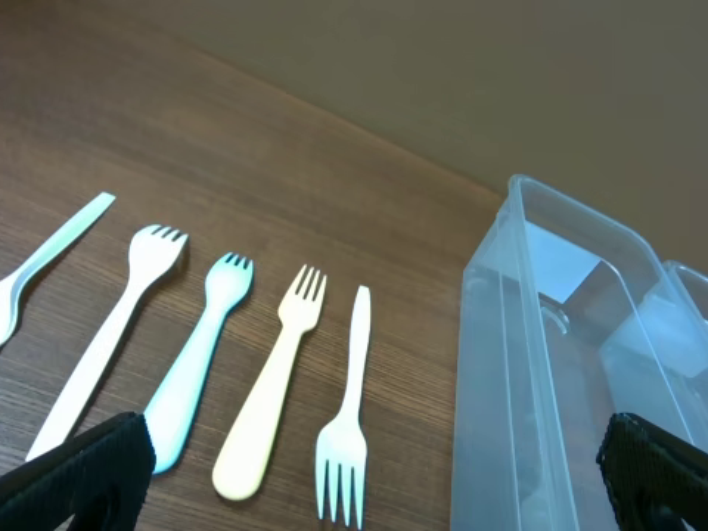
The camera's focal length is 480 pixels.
- How far back from the lens is the point at (171, 353)? (Unit: cm) Answer in JSON.
- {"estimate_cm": 25.9}
- Which is further into the scene, the point at (227, 381) or the point at (174, 126)? Answer in JSON.
- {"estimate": "point at (174, 126)"}
- Checking: how far is the point at (427, 388) from the point at (174, 126)? (Unit: cm) Answer in JSON.
- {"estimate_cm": 30.9}
- depth check: the point at (427, 388) vs the point at (22, 81), which is farther
Answer in JSON.
- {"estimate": "point at (22, 81)"}
